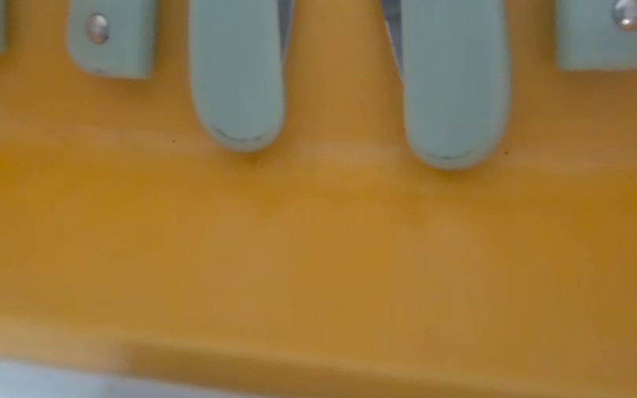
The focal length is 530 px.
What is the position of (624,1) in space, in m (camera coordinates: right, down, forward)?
(0.057, -0.035, 0.096)

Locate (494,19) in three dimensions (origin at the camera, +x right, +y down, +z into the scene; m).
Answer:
(0.035, -0.034, 0.102)

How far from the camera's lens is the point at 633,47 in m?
0.098

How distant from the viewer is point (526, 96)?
0.366ft

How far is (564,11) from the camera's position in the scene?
3.91 inches

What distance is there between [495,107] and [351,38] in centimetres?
3.4

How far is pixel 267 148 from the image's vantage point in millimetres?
122

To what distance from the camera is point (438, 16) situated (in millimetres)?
104

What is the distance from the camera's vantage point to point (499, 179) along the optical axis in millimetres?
116

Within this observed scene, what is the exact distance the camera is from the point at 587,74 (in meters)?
0.109

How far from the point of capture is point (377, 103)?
0.118 metres

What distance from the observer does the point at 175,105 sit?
12.3cm

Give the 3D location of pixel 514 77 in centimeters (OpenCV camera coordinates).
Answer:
(4.1, -2.5, 11.1)
